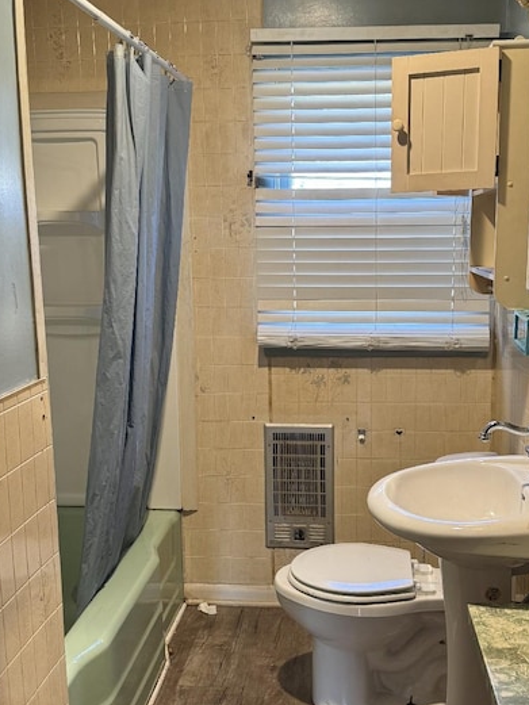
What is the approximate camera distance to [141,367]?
240 centimetres

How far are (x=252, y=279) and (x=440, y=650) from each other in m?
1.47

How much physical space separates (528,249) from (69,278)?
1669mm

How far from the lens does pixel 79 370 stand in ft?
9.68

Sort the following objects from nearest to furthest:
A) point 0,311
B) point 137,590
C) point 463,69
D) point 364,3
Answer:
1. point 0,311
2. point 463,69
3. point 137,590
4. point 364,3

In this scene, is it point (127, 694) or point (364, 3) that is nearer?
point (127, 694)

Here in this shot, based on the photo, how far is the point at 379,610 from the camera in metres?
2.26

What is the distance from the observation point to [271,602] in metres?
3.12

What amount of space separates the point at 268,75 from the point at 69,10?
0.75m

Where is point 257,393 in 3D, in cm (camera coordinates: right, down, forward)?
(-3, 16, 303)

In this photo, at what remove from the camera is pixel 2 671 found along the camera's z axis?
1.32m

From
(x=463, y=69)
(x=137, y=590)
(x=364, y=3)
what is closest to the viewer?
(x=463, y=69)

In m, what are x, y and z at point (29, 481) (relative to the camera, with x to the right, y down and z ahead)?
(-0.43, 0.24, 1.44)

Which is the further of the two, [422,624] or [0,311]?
[422,624]

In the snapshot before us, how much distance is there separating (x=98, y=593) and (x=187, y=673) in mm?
524

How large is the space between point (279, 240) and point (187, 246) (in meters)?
0.35

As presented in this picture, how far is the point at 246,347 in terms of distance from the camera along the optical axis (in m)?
3.01

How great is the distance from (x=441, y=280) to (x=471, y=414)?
20.4 inches

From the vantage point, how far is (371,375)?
2.96 meters

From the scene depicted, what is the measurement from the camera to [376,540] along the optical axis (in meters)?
3.02

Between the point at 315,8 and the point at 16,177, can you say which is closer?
the point at 16,177

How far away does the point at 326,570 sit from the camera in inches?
96.0

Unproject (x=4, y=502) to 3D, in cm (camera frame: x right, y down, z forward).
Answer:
(-44, 26, 134)
